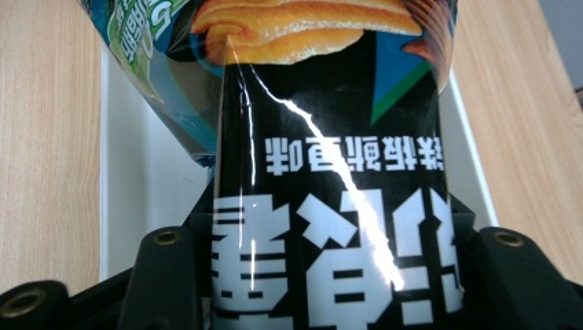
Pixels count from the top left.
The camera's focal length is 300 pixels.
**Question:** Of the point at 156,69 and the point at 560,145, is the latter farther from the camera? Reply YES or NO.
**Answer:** YES

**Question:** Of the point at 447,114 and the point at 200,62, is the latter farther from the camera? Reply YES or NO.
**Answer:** NO

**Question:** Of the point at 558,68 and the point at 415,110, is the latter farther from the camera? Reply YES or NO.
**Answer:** NO

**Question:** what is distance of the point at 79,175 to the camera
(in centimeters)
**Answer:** 18.4 cm

